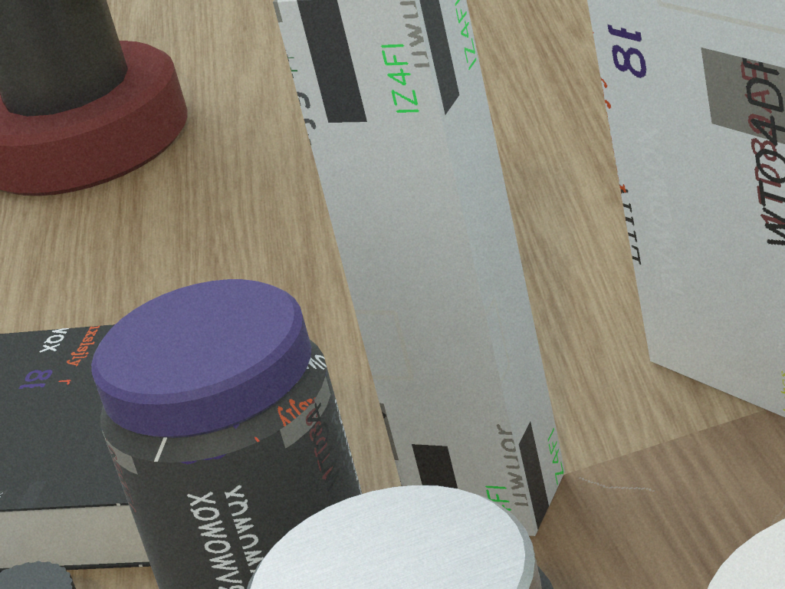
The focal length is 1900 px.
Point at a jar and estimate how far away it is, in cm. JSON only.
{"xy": [220, 428], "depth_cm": 52.7}
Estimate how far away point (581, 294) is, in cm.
77.0
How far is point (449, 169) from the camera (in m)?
0.57
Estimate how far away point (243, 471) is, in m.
0.53
